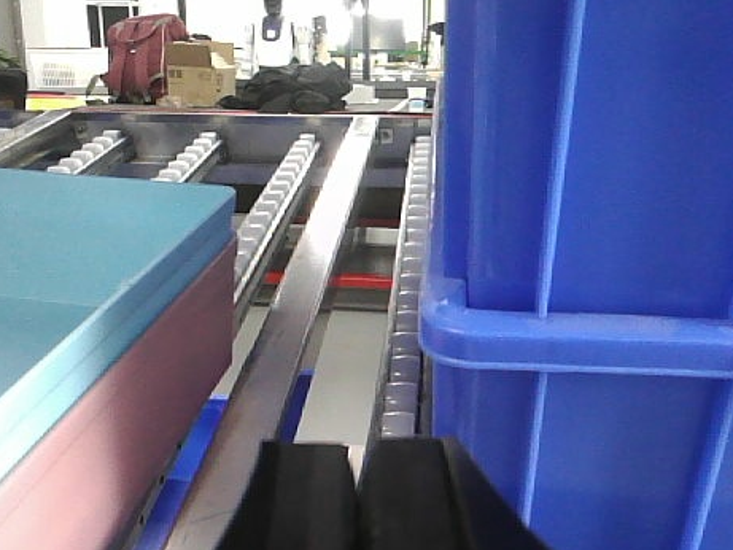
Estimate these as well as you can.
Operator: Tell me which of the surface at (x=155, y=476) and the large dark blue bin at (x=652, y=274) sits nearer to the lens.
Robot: large dark blue bin at (x=652, y=274)
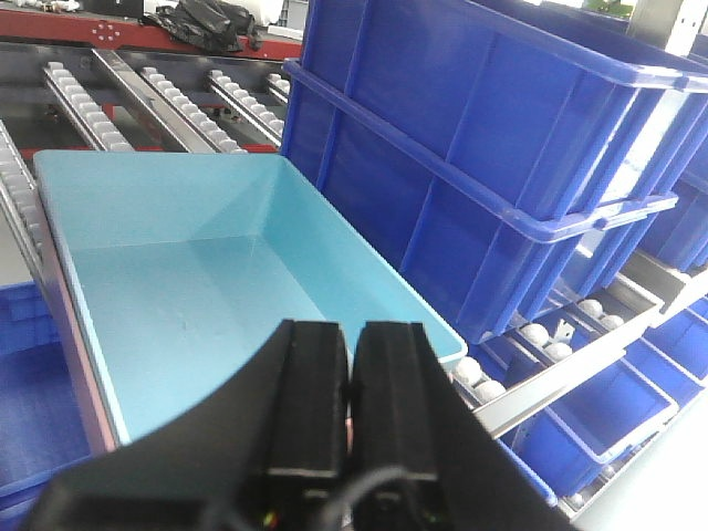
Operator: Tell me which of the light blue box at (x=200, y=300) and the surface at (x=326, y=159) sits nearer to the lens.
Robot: light blue box at (x=200, y=300)
